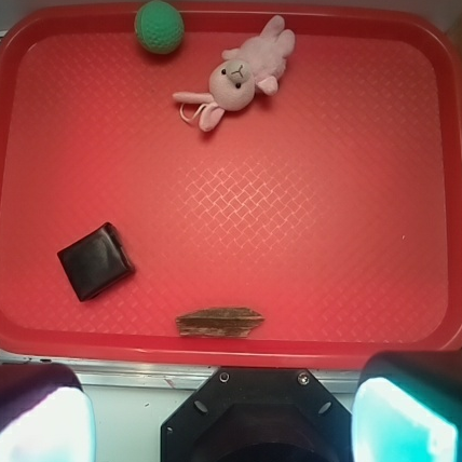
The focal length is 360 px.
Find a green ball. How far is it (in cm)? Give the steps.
Location: (159, 25)
Edge pixels: (135, 27), (184, 27)
Size in pixels = 184 − 135 = 49 px
Physical size ≈ 4.2 cm
Depth = focal length × physical size ÷ size in pixels = 360 × 4.2 ÷ 49 = 30.9 cm
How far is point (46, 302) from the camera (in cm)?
29.5
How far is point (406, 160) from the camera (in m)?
0.299
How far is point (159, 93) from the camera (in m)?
0.309
